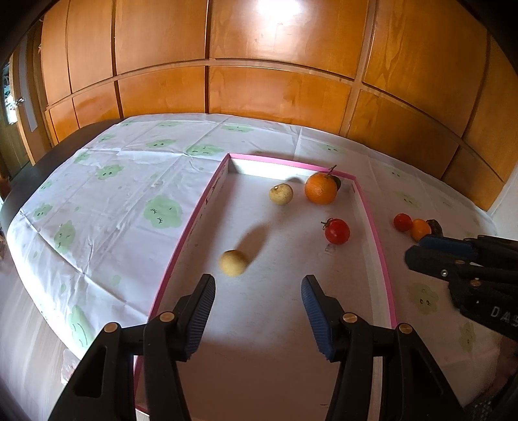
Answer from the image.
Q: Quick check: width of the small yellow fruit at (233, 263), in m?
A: Something like 0.025 m.
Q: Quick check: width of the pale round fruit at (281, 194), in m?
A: Something like 0.029 m.
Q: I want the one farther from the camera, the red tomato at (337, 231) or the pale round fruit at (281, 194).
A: The pale round fruit, it's more distant.
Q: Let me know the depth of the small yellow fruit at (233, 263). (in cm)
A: It's about 16.9 cm away.
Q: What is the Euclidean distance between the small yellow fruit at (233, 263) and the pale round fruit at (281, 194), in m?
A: My estimate is 0.101 m.
